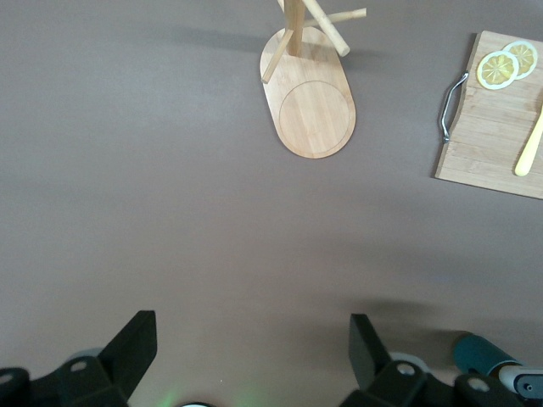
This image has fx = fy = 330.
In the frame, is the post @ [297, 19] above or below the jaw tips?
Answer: Above.
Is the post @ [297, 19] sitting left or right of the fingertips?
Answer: Right.
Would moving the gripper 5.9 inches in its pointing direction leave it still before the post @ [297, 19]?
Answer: Yes.
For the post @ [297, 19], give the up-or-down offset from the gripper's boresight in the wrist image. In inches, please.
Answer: Up by 10.3 inches.
